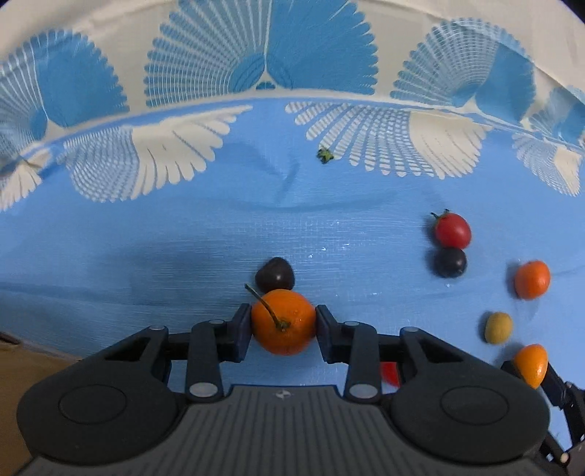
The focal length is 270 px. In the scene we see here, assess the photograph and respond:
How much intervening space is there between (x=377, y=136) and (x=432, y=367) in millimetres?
248

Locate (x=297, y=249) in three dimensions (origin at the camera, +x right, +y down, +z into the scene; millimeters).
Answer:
(9, 4, 205)

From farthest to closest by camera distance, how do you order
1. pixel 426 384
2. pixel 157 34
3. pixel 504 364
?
1. pixel 157 34
2. pixel 504 364
3. pixel 426 384

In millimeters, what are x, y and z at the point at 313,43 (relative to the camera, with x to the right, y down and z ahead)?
(30, -220, 237)

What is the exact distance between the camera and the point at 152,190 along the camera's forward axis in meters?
0.234

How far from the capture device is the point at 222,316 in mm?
184

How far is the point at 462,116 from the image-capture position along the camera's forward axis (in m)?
0.283

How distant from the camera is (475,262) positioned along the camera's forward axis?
0.195 metres

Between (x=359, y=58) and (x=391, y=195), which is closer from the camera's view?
(x=391, y=195)

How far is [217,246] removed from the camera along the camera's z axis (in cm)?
20.7

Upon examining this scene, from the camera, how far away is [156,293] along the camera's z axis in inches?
7.56

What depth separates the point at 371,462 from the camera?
0.037 metres

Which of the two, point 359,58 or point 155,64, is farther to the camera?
point 359,58

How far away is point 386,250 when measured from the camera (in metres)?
0.203

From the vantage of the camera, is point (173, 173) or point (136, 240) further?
point (173, 173)

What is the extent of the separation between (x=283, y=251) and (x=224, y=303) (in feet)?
0.192

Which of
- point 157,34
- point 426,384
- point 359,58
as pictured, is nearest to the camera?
point 426,384

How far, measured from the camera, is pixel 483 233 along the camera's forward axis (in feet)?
0.680

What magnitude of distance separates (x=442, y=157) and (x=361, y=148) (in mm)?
94

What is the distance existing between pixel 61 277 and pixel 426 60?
18.73 inches

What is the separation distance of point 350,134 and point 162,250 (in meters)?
0.209

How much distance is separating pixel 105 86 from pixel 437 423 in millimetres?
385

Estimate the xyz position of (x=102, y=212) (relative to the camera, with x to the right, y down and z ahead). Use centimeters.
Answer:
(-18.4, -3.3, 22.8)
